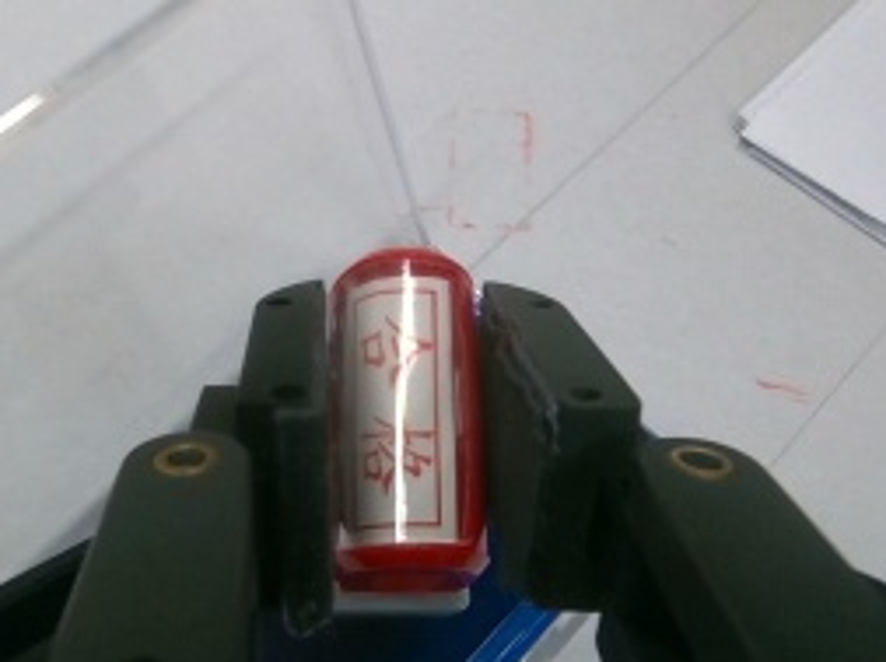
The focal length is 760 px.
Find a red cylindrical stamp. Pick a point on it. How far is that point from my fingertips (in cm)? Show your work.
Where the fingertips would meet: pixel (384, 387), depth ≈ 10.8 cm
Red cylindrical stamp: pixel (404, 341), depth ≈ 10.7 cm
Ahead = object depth - fingertip depth = 10.7 - 10.8 = -0.1 cm
Right of the fingertips ≈ 0.3 cm
Down from the fingertips ≈ -0.7 cm
Straight-line distance = sqrt(ahead^2 + right^2 + down^2) = sqrt((-0.1)^2 + 0.3^2 + (-0.7)^2) = 0.8 cm
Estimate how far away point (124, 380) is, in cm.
20.4
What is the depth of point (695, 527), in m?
0.07
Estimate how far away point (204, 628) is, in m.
0.06
